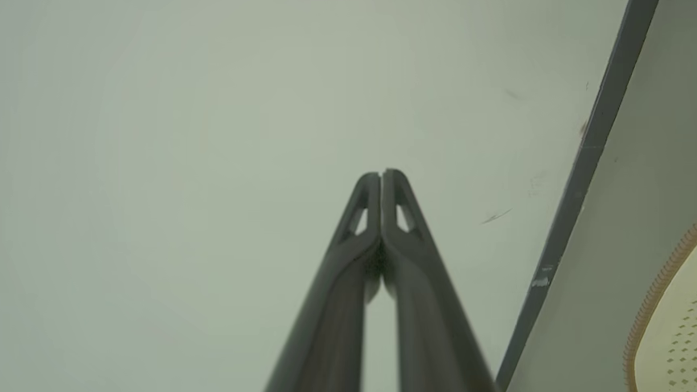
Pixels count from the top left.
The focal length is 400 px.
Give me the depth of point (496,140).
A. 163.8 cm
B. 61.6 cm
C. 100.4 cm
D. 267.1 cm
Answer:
B. 61.6 cm
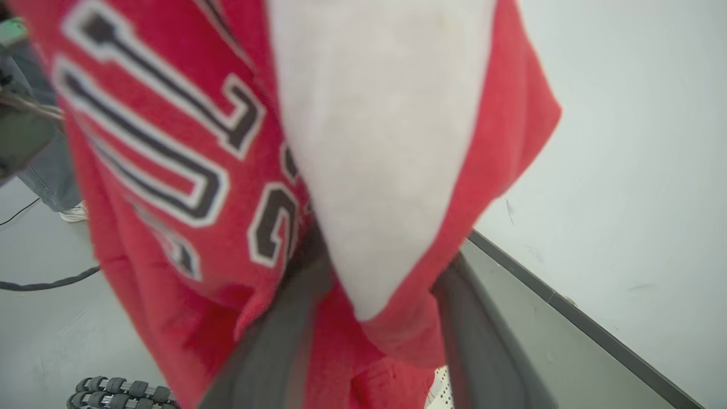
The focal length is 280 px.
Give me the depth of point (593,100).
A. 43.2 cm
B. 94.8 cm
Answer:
A. 43.2 cm
